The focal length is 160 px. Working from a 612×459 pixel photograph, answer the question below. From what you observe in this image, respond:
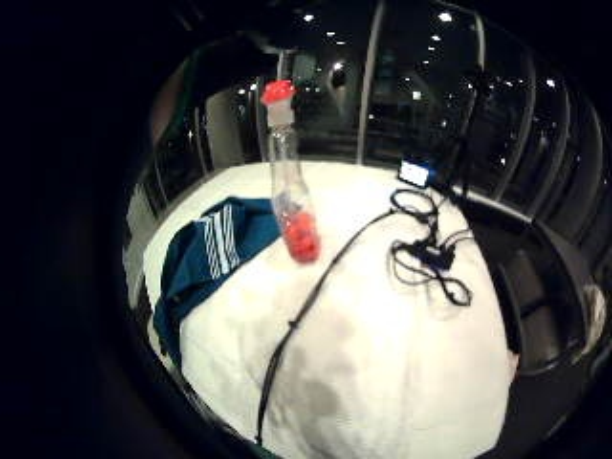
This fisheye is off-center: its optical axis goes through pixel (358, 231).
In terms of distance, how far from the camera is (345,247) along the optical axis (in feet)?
0.92
